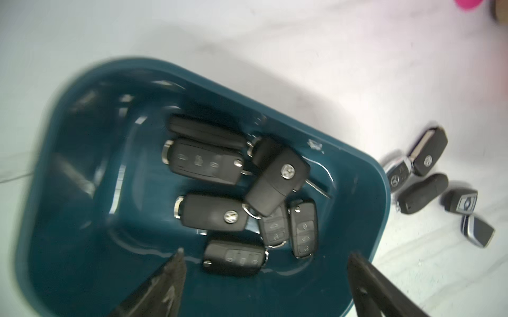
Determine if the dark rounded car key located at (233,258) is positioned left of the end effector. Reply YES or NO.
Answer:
YES.
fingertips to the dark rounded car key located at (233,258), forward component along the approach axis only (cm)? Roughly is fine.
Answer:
5 cm.
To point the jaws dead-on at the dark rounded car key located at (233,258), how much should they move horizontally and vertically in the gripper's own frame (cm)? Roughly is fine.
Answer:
3 cm to the left; 7 cm down.
